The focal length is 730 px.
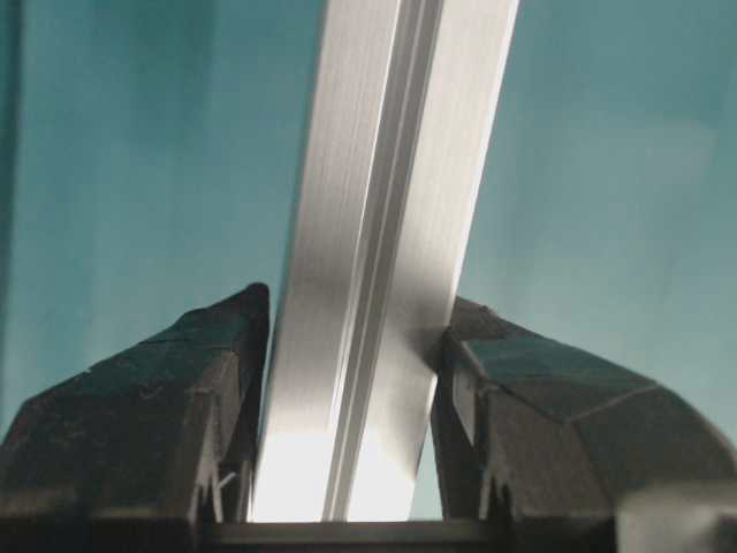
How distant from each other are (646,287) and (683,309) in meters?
0.02

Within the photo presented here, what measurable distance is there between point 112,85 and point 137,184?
4.9 cm

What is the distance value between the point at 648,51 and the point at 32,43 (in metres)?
0.30

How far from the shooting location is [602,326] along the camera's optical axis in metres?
0.38

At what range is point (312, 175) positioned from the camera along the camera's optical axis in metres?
0.12

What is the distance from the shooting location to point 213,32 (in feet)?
1.13

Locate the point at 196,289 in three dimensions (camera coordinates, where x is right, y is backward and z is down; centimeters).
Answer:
(-8.3, -38.4, 0.9)

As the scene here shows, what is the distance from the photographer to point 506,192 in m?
0.37

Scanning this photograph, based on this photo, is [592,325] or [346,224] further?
[592,325]

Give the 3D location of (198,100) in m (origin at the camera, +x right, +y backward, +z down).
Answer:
(-0.075, -0.351, -0.082)

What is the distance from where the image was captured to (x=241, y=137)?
0.36m

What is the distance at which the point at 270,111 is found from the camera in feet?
1.15

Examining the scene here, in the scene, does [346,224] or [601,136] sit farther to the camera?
[601,136]

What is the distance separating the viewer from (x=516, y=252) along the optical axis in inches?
14.86

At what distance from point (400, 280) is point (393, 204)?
0.043 feet

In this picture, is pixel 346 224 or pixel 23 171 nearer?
pixel 346 224

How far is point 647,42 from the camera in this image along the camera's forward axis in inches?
13.53

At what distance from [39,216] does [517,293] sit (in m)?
0.26

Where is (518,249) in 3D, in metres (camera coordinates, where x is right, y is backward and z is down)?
(0.084, -0.377, -0.012)

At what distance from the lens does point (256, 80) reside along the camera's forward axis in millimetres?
347

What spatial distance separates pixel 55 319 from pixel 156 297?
0.222 feet
